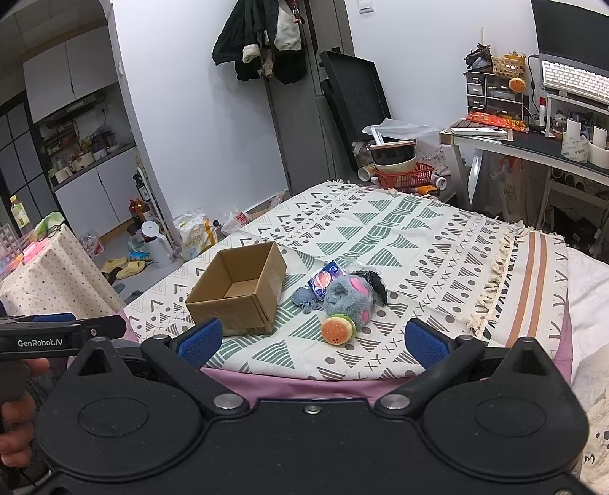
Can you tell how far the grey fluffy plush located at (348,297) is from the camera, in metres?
Roughly 0.482 metres
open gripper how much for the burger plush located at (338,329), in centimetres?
Roughly 6.2 centimetres
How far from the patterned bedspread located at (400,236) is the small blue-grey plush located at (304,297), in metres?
Roughly 0.303 metres
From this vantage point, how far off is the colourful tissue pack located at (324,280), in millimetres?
Roughly 566 millimetres
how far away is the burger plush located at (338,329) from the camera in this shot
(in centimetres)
Roughly 46.3 centimetres
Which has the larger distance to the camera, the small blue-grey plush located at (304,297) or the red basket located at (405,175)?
The red basket
